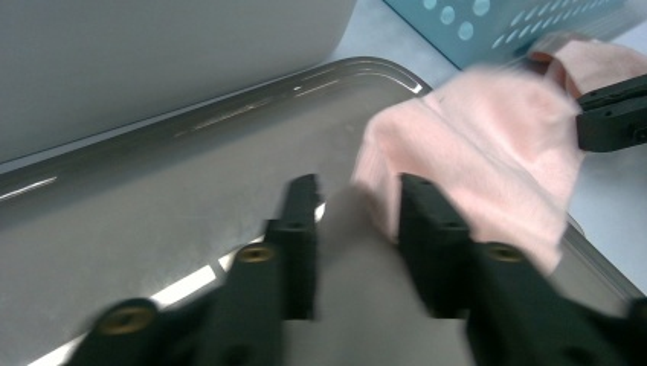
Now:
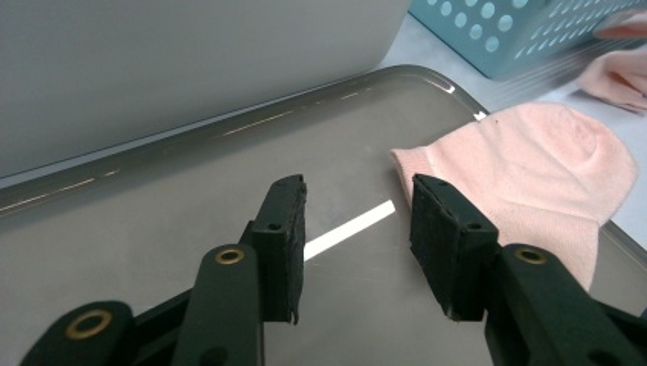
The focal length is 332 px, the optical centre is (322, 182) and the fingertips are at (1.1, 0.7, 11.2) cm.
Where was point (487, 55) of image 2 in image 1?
[460, 44]
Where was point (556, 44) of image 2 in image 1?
[538, 31]
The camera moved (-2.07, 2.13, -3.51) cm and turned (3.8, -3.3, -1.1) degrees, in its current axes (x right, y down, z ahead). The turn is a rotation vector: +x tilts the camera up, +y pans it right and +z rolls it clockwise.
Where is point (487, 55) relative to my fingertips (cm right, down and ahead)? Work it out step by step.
In image 1: (460, 44)
Lens distortion: small
Corrected for the turn = (460, 44) rotated by (-3.8, 3.3, 1.1) degrees = (482, 69)
Disparity in y = 69 − 55 = 14 px
Pixels from centre = 69 − 182 = -113 px
Depth = (focal length × move down − pixels from centre × move ahead) ÷ disparity = (332 × 2.13 − (-113) × (-3.51)) ÷ 14 = (707.16 − 396.63) ÷ 14 = 310.53 ÷ 14 = 22.2 cm
Right of the camera = (x − centre x) × depth ÷ focal length = (487 − 322) × 22.2 ÷ 332 = 11.0 cm
Down from the camera = (y − centre y) × depth ÷ focal length = (55 − 182) × 22.2 ÷ 332 = -8.5 cm
From the fingertips = (right, down, depth) − fingertips = (11.0, -8.5, 22.2) − (1.1, 0.7, 11.2) = (9.9, -9.2, 11.0) cm
Would the fingertips close on that exact spot? no
